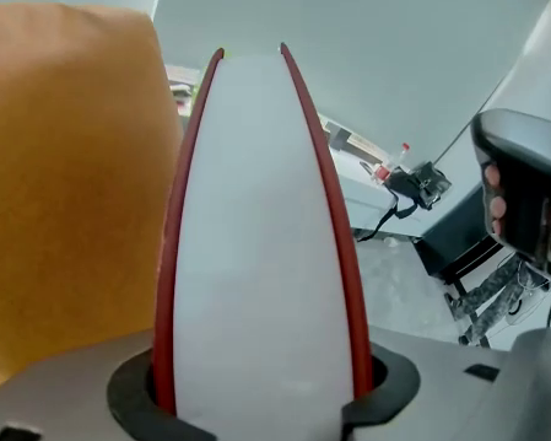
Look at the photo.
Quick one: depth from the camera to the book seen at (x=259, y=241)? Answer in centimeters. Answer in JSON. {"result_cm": 6.7}
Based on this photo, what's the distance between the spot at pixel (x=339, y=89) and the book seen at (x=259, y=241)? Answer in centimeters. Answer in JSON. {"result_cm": 78.7}
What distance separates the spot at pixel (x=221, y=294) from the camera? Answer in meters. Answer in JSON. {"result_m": 0.059}
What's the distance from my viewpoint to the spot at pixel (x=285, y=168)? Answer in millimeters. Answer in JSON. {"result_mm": 80}
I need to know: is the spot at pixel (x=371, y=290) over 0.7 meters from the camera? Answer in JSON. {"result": true}
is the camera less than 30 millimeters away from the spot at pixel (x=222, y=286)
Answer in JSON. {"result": false}
